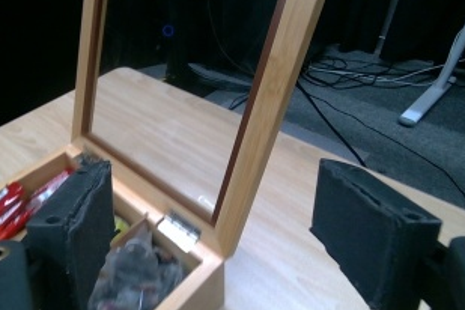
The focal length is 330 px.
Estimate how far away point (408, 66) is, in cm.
180.0
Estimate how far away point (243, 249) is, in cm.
33.9
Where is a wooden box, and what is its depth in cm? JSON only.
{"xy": [125, 109], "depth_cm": 37.2}
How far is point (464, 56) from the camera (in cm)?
163.3
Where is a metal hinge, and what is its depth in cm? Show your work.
Pixel: (178, 229)
Opposite edges: (162, 218), (195, 243)
Size in the image = √((195 − 162)² + (243 − 218)²) = 41 px
Physical size ≈ 3.6 cm
Distance from the camera = focal length × physical size ÷ size in the image = 330 × 3.6 ÷ 41 = 29.0 cm
